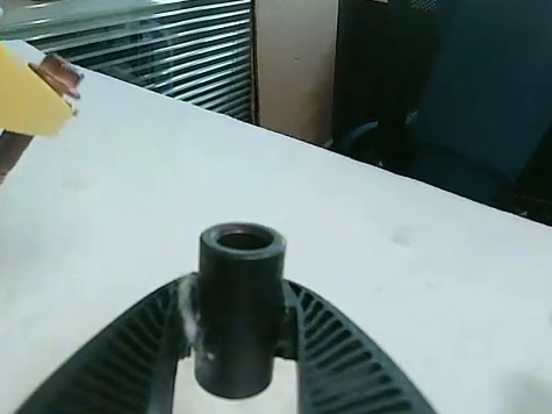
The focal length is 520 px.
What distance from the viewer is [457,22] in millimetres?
479

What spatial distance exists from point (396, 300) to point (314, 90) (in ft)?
4.135

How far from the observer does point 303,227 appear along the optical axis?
15.71 inches

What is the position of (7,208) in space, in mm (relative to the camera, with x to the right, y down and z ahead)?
(-192, 1, 371)

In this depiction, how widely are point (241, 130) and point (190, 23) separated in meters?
0.583

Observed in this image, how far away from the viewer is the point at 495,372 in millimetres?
297

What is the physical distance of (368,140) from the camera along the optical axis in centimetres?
84.2

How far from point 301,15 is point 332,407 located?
1.325 m

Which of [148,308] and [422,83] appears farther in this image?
[422,83]

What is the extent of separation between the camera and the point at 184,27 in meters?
1.020

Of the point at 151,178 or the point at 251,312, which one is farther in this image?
the point at 151,178

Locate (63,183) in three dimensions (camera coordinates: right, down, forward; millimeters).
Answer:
(-168, -19, 411)

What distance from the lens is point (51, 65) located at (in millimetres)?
181

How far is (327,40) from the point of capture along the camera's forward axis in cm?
148.6

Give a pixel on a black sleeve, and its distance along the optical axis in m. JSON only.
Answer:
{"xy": [242, 314], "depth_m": 0.117}

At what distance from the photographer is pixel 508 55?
1.502 feet

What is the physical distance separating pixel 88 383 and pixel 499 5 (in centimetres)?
46.8

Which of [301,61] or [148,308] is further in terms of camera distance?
[301,61]
